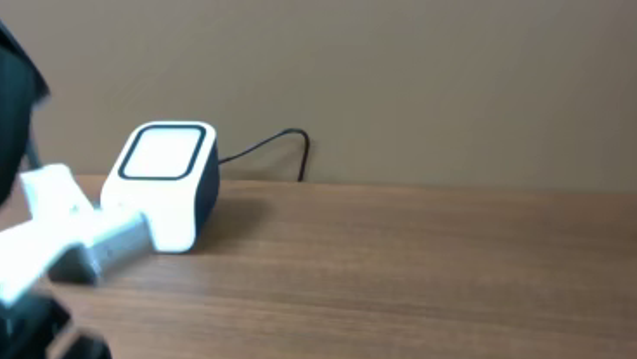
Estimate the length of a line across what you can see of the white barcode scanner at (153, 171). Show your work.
True size ≈ 9.9 cm
Endpoints: (121, 154), (214, 204)
Apparent size = sqrt((214 - 121)^2 + (204 - 154)^2) = 106 px
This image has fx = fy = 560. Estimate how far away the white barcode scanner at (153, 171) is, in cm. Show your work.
Distance from the camera = focal length * true size / apparent size = 560 * 9.9 / 106 = 52.3 cm
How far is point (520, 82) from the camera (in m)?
0.56
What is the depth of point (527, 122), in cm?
57.4
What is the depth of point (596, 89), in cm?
54.9
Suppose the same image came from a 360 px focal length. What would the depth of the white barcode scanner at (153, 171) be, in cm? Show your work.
Distance from the camera = focal length * true size / apparent size = 360 * 9.9 / 106 = 33.6 cm
